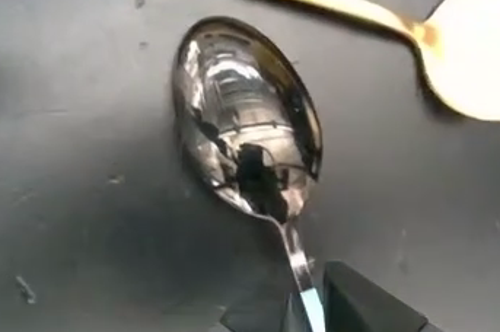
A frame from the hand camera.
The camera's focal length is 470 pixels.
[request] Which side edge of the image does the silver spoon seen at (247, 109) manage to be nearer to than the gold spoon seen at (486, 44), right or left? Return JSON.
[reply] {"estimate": "left"}
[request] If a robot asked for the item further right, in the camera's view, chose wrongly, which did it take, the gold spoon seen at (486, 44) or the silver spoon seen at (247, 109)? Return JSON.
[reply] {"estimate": "the silver spoon"}
